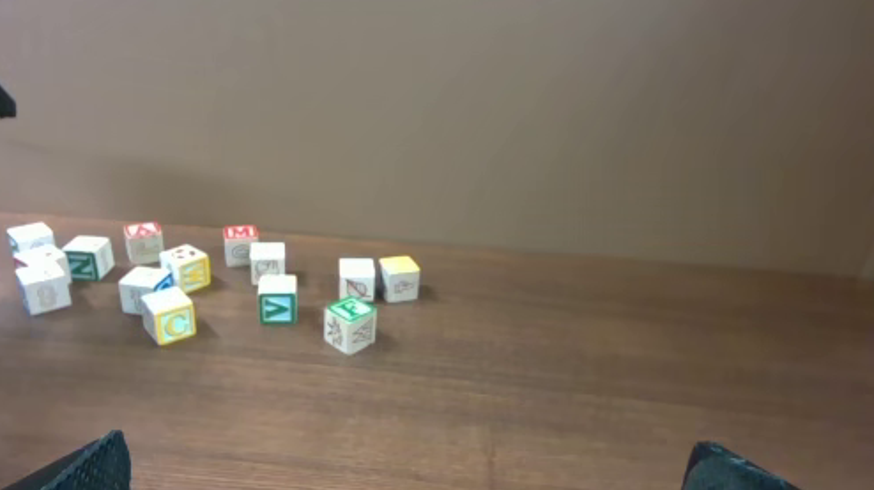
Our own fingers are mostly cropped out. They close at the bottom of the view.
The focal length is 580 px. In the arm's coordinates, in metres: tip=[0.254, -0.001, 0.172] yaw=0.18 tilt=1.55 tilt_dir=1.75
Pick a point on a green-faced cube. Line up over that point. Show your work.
Green-faced cube: pixel (276, 285)
Going straight down, the gripper lands: below the picture
Offset right in the picture ~ -0.094 m
Offset up in the picture ~ 0.344 m
Picture right, in the arm's axes = (cos(yaw), sin(yaw)) = (cos(0.18), sin(0.18)) = (0.984, 0.179)
Picture up, in the arm's axes = (-sin(yaw), cos(yaw)) = (-0.179, 0.984)
Move = offset right * picture right + offset up * picture up = -0.094 * (0.984, 0.179) + 0.344 * (-0.179, 0.984) = (-0.154, 0.322) m
Target = tip + move = (0.254, -0.001) + (-0.154, 0.322) = (0.100, 0.321) m
Length of the move = sqrt((-0.154)**2 + 0.322**2) = 0.357 m
Lined up before the move (within 0.02 m)? 0.357 >= 0.02, so no
